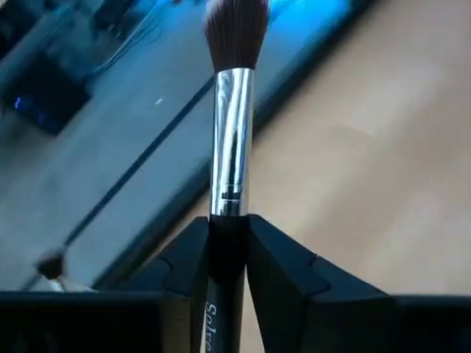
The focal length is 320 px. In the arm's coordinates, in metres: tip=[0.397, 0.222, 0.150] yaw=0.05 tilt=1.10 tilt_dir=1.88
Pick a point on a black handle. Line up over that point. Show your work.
Black handle: pixel (225, 244)
Spot straight below the gripper: (225, 234)
Error right in the image ≈ 0.003 m
Error up in the image ≈ -0.010 m
Image right, in the arm's axes = (cos(yaw), sin(yaw)) = (cos(0.05), sin(0.05)) = (0.999, 0.050)
Image up, in the arm's axes = (-sin(yaw), cos(yaw)) = (-0.050, 0.999)
Move = error right × image right + error up × image up = 0.003 × (0.999, 0.050) + (-0.010) × (-0.050, 0.999) = (0.003, -0.010) m
New position = tip + move = (0.397, 0.222) + (0.003, -0.010) = (0.400, 0.212) m
Length of the move = √(0.003² + (-0.010)²) = 0.010 m
Already lined up (within 0.02 m)? 0.010 < 0.02, so yes
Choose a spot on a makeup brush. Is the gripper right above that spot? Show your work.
Makeup brush: pixel (230, 108)
Spot straight below the gripper: (225, 234)
Error right in the image ≈ 0.017 m
Error up in the image ≈ 0.022 m
Image right, in the arm's axes = (cos(yaw), sin(yaw)) = (cos(0.05), sin(0.05)) = (0.999, 0.050)
Image up, in the arm's axes = (-sin(yaw), cos(yaw)) = (-0.050, 0.999)
Move = error right × image right + error up × image up = 0.017 × (0.999, 0.050) + 0.022 × (-0.050, 0.999) = (0.016, 0.023) m
New position = tip + move = (0.397, 0.222) + (0.016, 0.023) = (0.413, 0.245) m
Length of the move = √(0.016² + 0.023²) = 0.028 m
Lined up (within 0.02 m)? 0.028 ≥ 0.02, so no
